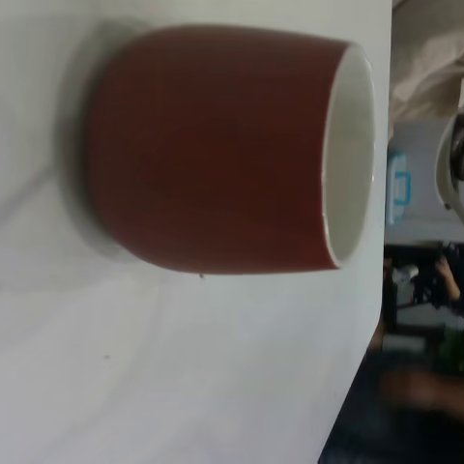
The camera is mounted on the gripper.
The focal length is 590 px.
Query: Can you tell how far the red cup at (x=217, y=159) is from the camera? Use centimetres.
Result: ~18.0 centimetres
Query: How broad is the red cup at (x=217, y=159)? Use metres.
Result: ~0.111 metres
